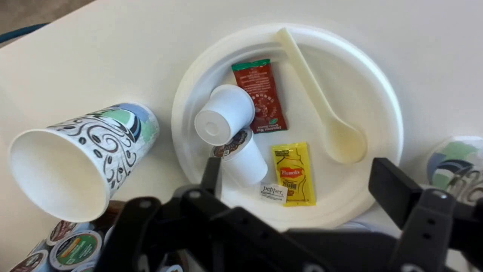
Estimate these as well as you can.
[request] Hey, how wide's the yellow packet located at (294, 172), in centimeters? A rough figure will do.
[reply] Around 4 centimeters.
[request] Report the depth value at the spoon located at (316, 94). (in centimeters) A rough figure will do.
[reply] Around 26 centimeters.
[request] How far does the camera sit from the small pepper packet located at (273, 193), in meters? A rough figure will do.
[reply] Around 0.32 meters.
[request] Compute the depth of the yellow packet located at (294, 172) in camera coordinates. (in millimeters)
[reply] Around 305 millimeters.
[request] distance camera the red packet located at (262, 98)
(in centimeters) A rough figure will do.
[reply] Around 27 centimeters.
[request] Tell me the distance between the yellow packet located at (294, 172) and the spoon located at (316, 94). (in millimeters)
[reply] Around 93 millimeters.
